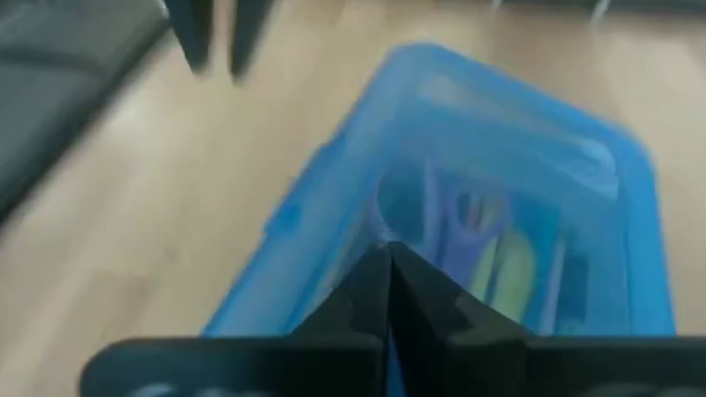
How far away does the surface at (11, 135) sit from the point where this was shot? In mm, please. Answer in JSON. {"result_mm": 246}
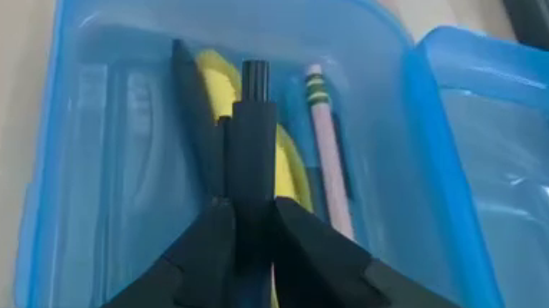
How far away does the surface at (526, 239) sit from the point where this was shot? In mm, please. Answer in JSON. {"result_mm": 245}
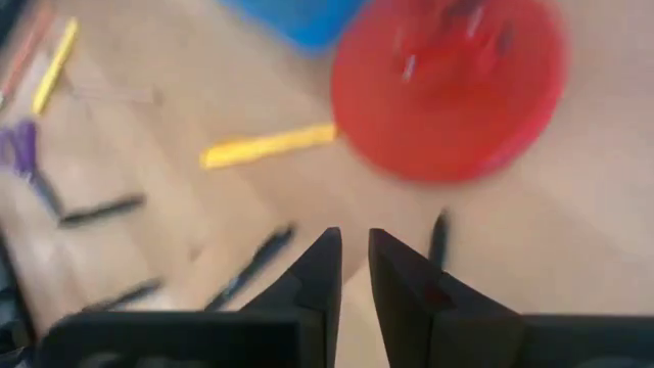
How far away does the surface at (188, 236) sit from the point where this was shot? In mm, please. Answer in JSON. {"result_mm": 323}
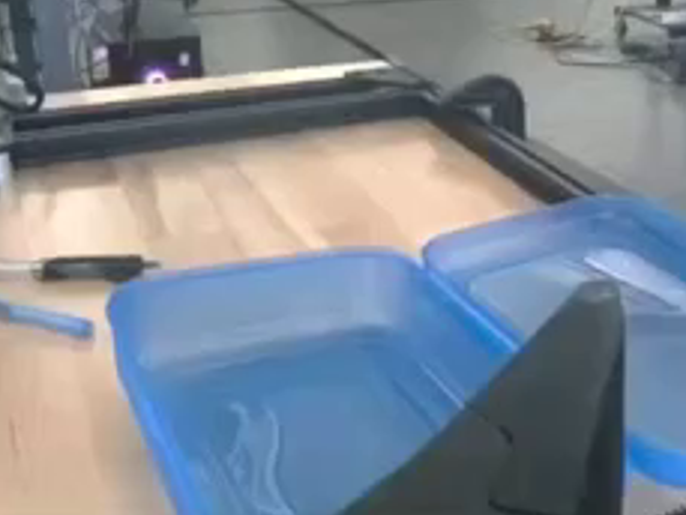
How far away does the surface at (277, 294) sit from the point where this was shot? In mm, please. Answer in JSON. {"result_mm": 489}
